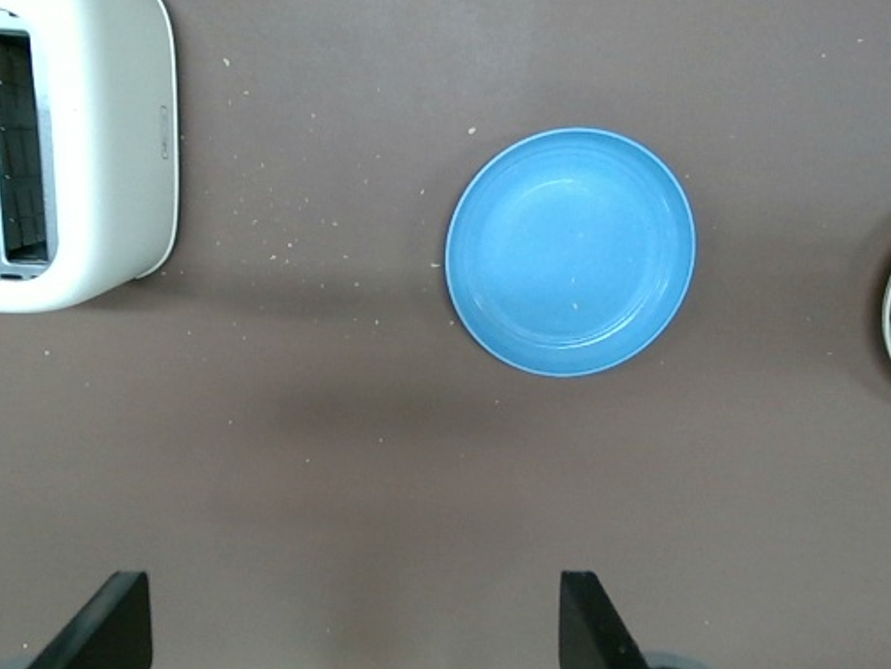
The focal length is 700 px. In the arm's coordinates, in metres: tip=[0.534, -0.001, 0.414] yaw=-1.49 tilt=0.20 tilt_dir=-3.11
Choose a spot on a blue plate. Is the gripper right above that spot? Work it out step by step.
Blue plate: pixel (571, 244)
Where the gripper would land: (392, 255)
Offset right in the picture ~ 0.145 m
Offset up in the picture ~ 0.007 m
Picture right, in the arm's axes = (cos(yaw), sin(yaw)) = (cos(-1.49), sin(-1.49)) = (0.081, -0.997)
Picture up, in the arm's axes = (-sin(yaw), cos(yaw)) = (0.997, 0.081)
Move = offset right * picture right + offset up * picture up = 0.145 * (0.081, -0.997) + 0.007 * (0.997, 0.081) = (0.019, -0.144) m
New position = tip + move = (0.534, -0.001) + (0.019, -0.144) = (0.553, -0.145) m
Length of the move = sqrt(0.019**2 + (-0.144)**2) = 0.145 m
Lined up (within 0.02 m)? 0.145 >= 0.02, so no
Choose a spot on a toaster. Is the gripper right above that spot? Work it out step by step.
Toaster: pixel (59, 38)
Where the gripper would land: (392, 255)
Offset right in the picture ~ -0.175 m
Offset up in the picture ~ 0.154 m
Picture right, in the arm's axes = (cos(yaw), sin(yaw)) = (cos(-1.49), sin(-1.49)) = (0.081, -0.997)
Picture up, in the arm's axes = (-sin(yaw), cos(yaw)) = (0.997, 0.081)
Move = offset right * picture right + offset up * picture up = -0.175 * (0.081, -0.997) + 0.154 * (0.997, 0.081) = (0.139, 0.187) m
New position = tip + move = (0.534, -0.001) + (0.139, 0.187) = (0.673, 0.186) m
Length of the move = sqrt(0.139**2 + 0.187**2) = 0.233 m
Lined up (within 0.02 m)? 0.233 >= 0.02, so no
